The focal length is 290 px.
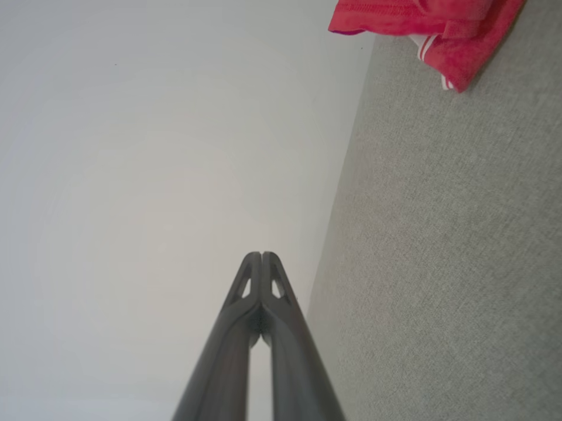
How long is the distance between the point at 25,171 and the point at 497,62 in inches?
25.86

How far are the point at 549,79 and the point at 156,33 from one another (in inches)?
19.52

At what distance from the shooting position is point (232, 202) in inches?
22.61

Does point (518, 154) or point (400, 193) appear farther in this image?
point (400, 193)

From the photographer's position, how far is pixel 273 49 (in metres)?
0.476

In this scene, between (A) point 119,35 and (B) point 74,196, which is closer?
(A) point 119,35

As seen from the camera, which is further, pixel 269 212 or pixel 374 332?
pixel 269 212

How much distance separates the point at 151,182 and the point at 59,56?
0.791ft

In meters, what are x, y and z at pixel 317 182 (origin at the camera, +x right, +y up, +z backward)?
(0.072, 0.056, -0.591)

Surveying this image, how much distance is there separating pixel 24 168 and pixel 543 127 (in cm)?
67.1

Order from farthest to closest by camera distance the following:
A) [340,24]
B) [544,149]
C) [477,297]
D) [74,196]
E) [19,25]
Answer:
1. [74,196]
2. [19,25]
3. [340,24]
4. [477,297]
5. [544,149]

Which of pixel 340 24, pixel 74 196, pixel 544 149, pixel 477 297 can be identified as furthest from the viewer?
pixel 74 196

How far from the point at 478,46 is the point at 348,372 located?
0.304 meters

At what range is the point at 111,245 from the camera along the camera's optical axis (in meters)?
0.574

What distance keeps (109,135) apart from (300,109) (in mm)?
342

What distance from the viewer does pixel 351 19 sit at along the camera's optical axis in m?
0.206

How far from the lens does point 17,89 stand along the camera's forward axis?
417mm

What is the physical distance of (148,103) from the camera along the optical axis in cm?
48.0

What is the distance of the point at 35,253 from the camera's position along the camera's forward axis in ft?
1.815

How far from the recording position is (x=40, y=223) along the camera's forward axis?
527mm

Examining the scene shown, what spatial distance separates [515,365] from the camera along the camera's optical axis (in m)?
0.136

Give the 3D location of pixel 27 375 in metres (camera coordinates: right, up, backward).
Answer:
(-0.675, -0.444, -0.700)

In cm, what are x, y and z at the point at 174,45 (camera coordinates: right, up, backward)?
(-17.3, 26.7, -45.2)
